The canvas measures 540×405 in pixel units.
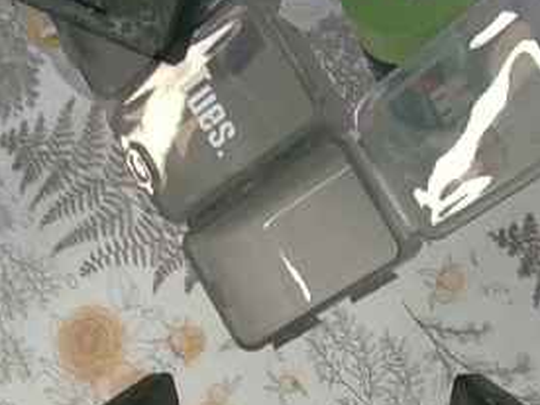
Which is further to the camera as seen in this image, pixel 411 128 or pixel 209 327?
pixel 209 327

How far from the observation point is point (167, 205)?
0.15 metres

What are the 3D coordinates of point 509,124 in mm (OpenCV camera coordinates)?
(37, -12, 119)

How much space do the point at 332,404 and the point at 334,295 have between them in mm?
238

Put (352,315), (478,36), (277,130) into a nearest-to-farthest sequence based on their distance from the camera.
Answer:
1. (478,36)
2. (277,130)
3. (352,315)

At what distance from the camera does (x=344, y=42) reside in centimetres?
40.6

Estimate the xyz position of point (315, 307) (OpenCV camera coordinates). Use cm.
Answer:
(0.8, 1.9, 13.9)

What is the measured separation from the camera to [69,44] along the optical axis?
0.16 m

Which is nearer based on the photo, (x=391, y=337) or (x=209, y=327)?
(x=391, y=337)

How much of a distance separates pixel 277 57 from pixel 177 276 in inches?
10.87

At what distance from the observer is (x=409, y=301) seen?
36.2 cm

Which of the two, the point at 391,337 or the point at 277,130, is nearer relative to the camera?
the point at 277,130

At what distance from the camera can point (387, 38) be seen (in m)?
0.29

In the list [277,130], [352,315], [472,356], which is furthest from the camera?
[352,315]

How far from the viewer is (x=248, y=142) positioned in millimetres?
143

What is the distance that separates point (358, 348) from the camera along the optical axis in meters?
0.36

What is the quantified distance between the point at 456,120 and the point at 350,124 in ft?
0.07

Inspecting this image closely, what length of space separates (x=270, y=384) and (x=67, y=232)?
0.475 feet

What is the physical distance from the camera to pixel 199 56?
0.15 m

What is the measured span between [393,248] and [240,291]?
0.101 feet

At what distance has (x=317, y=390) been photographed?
365mm

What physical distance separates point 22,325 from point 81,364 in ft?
0.14

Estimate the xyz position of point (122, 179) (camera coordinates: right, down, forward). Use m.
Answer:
(-0.080, -0.011, 0.429)
